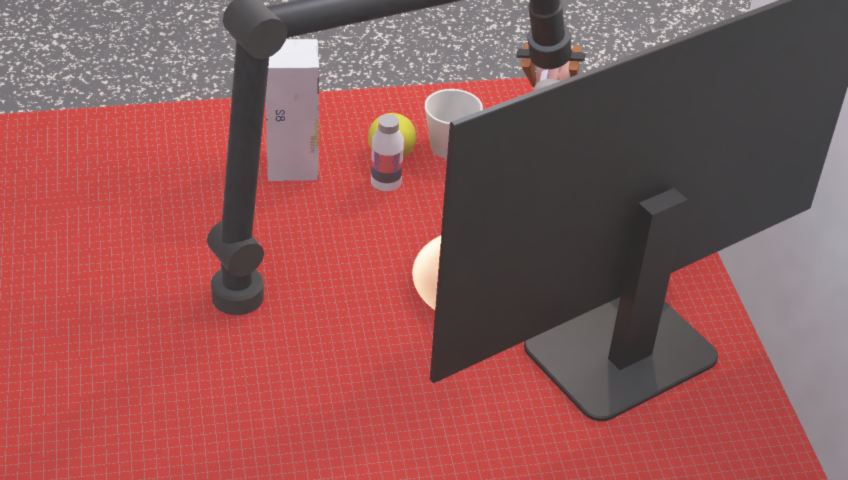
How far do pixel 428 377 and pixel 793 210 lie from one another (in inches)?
21.37

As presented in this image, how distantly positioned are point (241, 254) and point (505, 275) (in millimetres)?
393

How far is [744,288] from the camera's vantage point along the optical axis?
2490 mm

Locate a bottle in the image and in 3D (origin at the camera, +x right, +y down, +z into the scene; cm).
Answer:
(387, 154), at (-5.3, -12.4, 208.4)

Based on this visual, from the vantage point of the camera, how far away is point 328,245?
203.7 cm

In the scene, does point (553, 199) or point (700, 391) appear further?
point (700, 391)

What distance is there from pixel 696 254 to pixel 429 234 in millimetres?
401

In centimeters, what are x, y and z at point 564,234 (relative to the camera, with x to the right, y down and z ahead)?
(16.2, -0.6, 166.0)

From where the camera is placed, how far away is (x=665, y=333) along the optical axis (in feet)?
6.33

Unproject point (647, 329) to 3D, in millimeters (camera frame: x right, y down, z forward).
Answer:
(287, 115, 1850)

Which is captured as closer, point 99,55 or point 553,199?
point 553,199

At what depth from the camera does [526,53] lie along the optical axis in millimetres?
2022

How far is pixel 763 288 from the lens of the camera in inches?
94.82

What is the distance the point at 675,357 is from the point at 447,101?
56.2 centimetres

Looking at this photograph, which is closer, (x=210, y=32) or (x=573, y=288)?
(x=573, y=288)

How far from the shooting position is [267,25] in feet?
5.42

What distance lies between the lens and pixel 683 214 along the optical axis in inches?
68.14

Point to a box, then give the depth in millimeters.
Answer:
(293, 112), 2052 millimeters

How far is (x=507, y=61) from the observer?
12.566 ft
